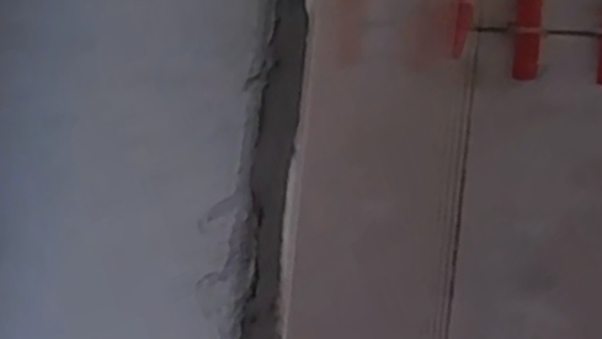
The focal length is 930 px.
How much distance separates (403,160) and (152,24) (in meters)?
0.43

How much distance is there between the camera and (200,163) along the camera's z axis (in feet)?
1.32

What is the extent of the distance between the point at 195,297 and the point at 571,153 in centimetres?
49.4

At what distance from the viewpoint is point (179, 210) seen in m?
0.41

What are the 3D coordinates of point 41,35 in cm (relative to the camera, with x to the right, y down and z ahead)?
(-12.0, -6.2, 42.4)

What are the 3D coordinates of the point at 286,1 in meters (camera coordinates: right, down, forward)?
(-0.007, -0.071, 0.400)

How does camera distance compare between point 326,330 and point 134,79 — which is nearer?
point 134,79

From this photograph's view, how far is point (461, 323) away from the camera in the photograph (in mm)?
817

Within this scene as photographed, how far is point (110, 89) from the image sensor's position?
0.41m

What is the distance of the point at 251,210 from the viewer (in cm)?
40.2

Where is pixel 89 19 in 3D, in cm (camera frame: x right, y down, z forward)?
(-9.6, -6.8, 41.7)

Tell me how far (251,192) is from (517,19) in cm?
45.3

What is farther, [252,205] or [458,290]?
[458,290]

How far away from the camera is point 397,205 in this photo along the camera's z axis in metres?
0.81

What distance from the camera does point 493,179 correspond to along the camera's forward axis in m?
0.81

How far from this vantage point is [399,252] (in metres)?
0.82

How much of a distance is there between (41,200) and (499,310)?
48.2 cm

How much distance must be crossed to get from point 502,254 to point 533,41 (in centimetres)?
18.0

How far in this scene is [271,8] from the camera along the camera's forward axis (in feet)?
1.31

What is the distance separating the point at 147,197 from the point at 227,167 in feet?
0.13

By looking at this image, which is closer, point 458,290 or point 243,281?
point 243,281
